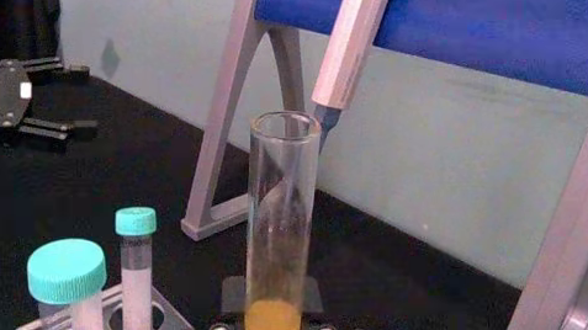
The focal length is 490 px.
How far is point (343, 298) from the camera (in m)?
0.39
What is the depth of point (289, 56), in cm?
45.6
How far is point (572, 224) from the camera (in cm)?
24.2
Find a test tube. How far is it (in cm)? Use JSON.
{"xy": [287, 155], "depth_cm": 11.0}
